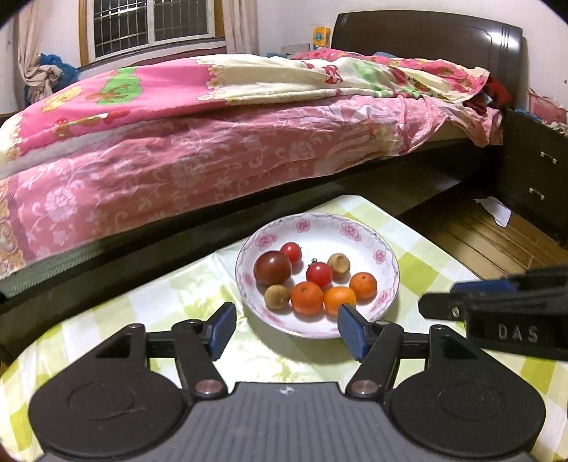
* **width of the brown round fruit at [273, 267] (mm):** 41
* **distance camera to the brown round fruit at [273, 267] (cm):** 28.1
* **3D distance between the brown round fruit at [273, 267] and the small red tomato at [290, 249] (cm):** 4.3
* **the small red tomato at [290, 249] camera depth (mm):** 314
